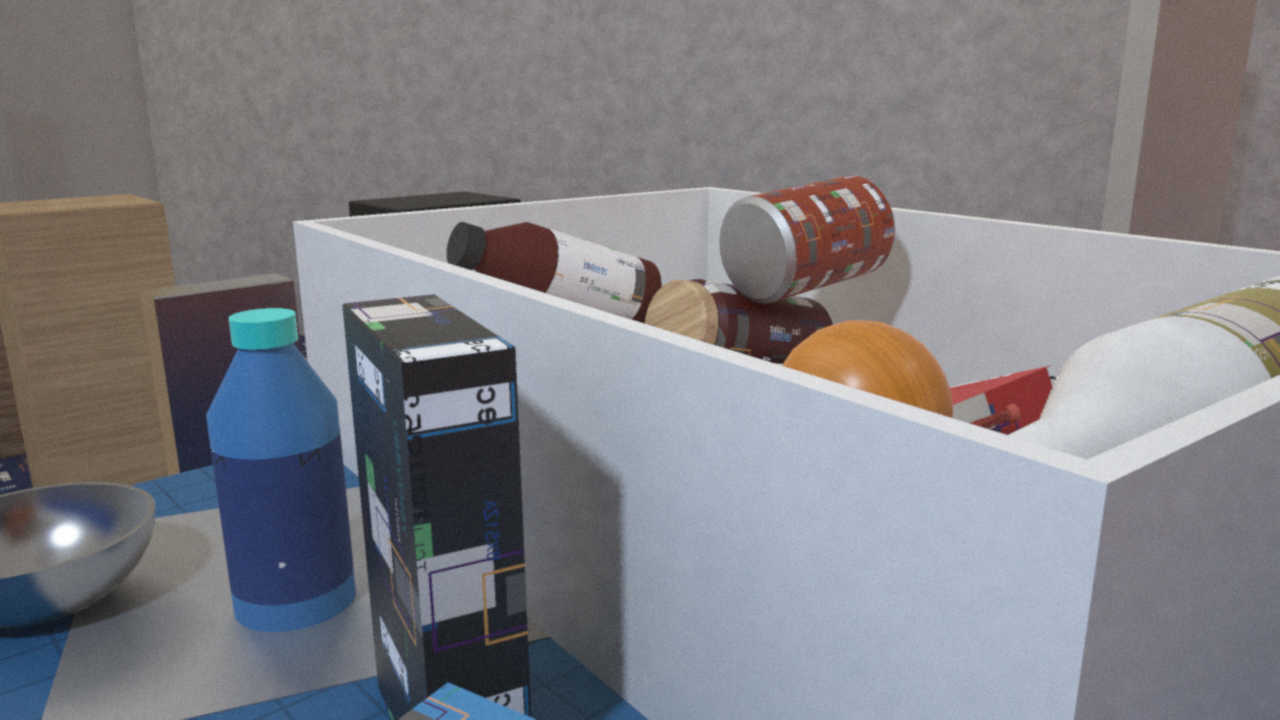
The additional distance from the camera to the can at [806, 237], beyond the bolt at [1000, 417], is 13.1 cm.
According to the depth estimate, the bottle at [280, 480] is 44.8 cm from the camera.
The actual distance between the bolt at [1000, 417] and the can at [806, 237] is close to 18.8 cm.
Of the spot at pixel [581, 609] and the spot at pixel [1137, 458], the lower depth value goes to the spot at pixel [1137, 458].
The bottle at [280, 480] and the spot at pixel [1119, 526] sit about 36.2 cm from each other.
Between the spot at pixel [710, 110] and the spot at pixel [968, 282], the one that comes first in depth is the spot at pixel [968, 282].
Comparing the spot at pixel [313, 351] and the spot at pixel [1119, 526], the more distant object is the spot at pixel [313, 351].
